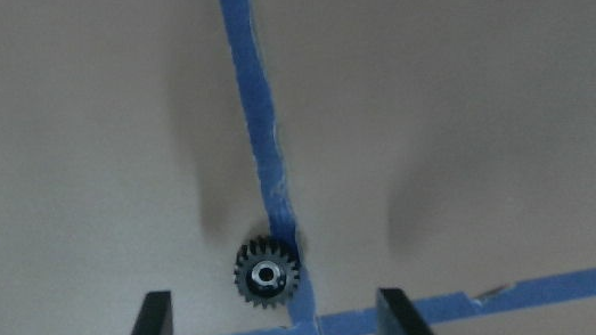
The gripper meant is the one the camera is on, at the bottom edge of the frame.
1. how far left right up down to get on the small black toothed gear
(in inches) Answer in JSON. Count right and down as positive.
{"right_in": 0.0, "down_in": -0.4}
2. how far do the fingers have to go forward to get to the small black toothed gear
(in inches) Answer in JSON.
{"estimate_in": 0.6}
